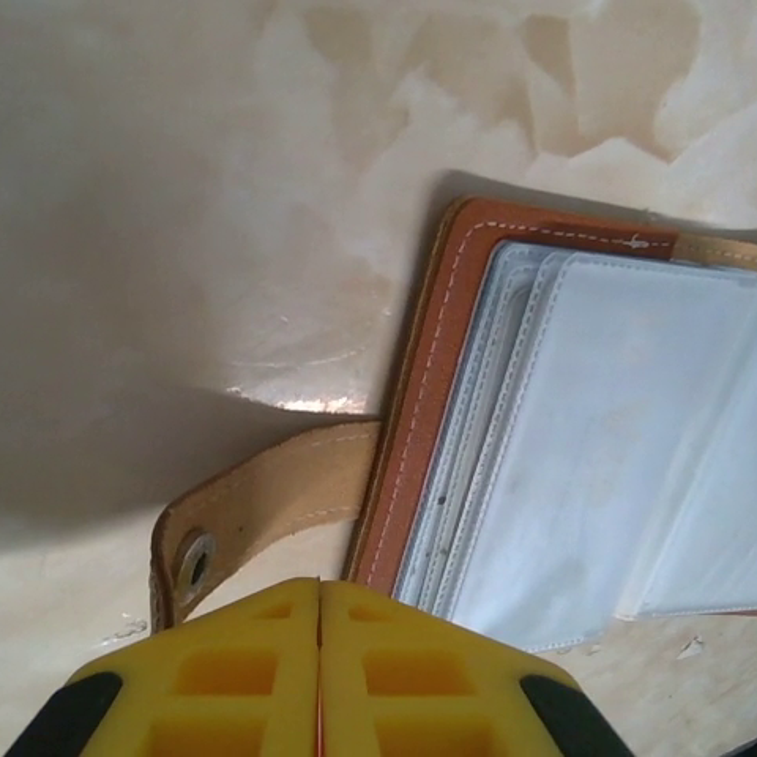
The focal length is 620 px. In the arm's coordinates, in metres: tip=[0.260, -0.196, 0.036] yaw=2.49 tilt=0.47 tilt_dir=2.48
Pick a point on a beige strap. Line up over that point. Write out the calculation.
Beige strap: pixel (306, 481)
Going straight down, the gripper lands at: (265, 526)
Gap right in the image ≈ 0.009 m
Gap up in the image ≈ 0.007 m
Image right, in the arm's axes = (cos(yaw), sin(yaw)) = (cos(2.49), sin(2.49)) = (-0.795, 0.606)
Image up, in the arm's axes = (-sin(yaw), cos(yaw)) = (-0.606, -0.795)
Move = gap right × image right + gap up × image up = 0.009 × (-0.795, 0.606) + 0.007 × (-0.606, -0.795) = (-0.011, 0.000) m
Goal = tip + move = (0.260, -0.196) + (-0.011, 0.000) = (0.249, -0.196) m
Distance to move = √((-0.011)² + 0.000²) = 0.011 m
Lined up before the move (within 0.02 m)? 0.011 < 0.02, so yes
